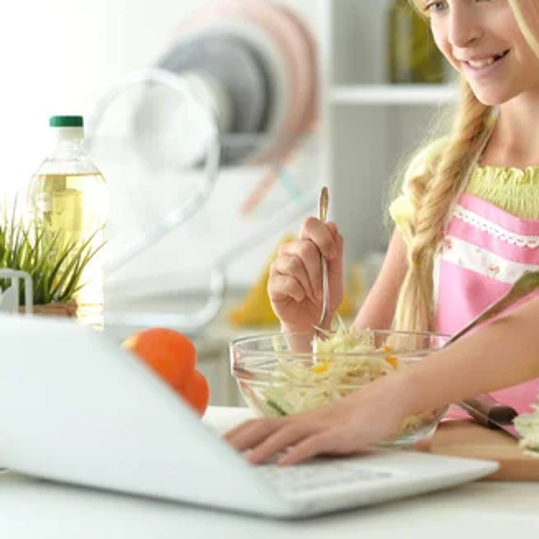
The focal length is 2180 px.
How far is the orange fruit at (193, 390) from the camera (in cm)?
204.6
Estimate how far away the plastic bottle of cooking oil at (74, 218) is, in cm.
213.1
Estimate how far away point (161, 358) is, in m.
1.977
